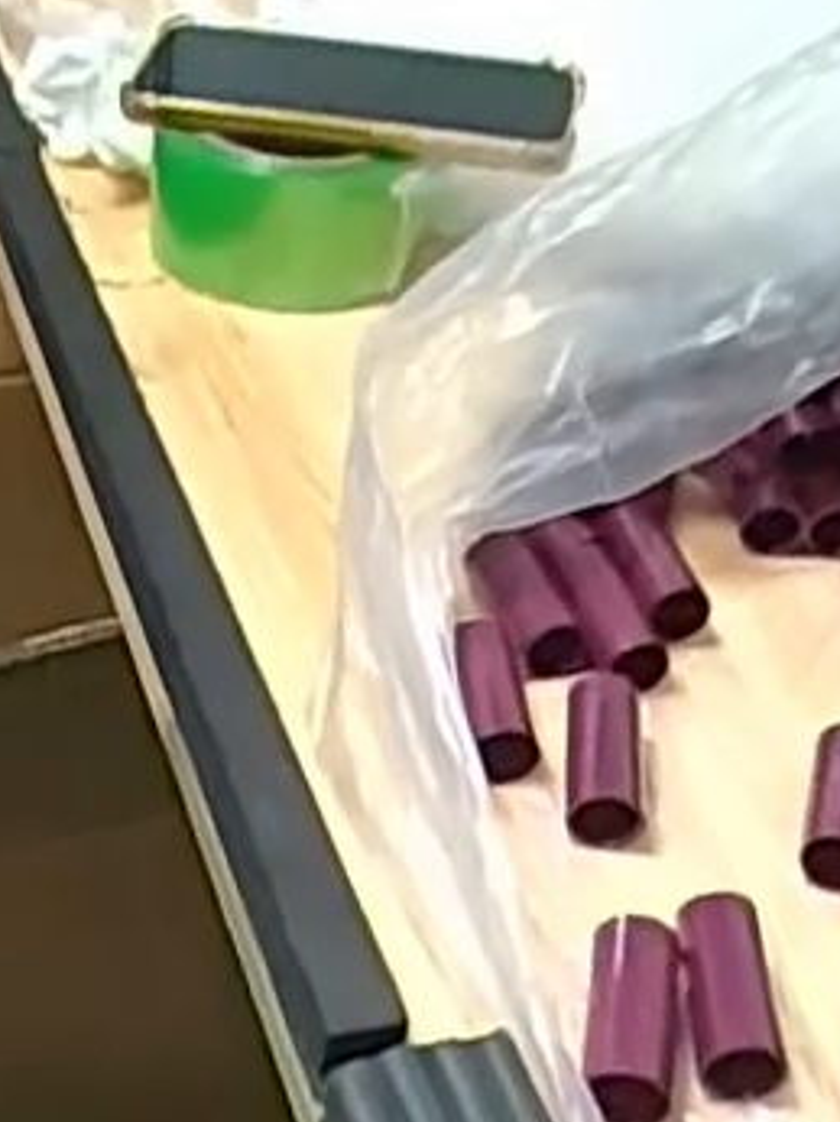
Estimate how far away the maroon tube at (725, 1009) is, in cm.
46.0
